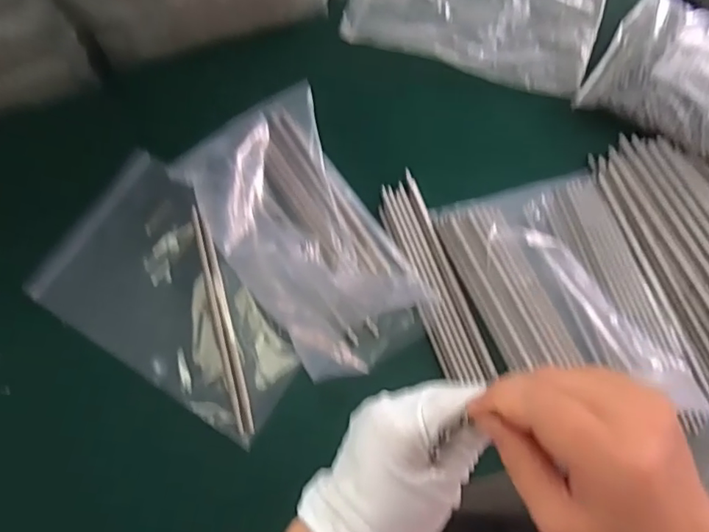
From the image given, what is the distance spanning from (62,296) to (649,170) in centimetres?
63.1

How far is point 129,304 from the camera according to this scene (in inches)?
22.99

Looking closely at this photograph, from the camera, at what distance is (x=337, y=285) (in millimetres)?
568

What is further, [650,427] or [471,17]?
[471,17]

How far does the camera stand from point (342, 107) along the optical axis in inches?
25.28

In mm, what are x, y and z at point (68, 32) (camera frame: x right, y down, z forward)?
(-310, -252, 574)

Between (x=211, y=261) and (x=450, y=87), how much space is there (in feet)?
1.136

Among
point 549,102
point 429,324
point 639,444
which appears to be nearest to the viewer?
point 639,444

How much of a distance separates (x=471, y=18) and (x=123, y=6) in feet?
1.332

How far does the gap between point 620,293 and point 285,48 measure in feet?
1.567

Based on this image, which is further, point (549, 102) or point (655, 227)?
point (549, 102)

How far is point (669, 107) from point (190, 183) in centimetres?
51.5

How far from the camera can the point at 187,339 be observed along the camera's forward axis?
58.0 cm

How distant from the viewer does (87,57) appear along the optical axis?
619 millimetres

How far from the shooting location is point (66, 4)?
55.9cm

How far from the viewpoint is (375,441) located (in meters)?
0.305

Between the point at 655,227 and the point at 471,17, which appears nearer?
the point at 655,227

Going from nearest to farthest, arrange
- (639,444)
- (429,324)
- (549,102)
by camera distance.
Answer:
(639,444), (429,324), (549,102)

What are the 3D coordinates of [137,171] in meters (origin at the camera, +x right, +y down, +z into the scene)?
(-0.244, -0.106, 0.610)

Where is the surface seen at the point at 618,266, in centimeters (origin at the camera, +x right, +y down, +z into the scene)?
(26.2, -0.1, 56.7)

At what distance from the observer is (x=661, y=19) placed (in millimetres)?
637

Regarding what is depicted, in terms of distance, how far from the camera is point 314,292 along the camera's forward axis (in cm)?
56.2

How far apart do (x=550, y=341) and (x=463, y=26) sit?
15.11 inches
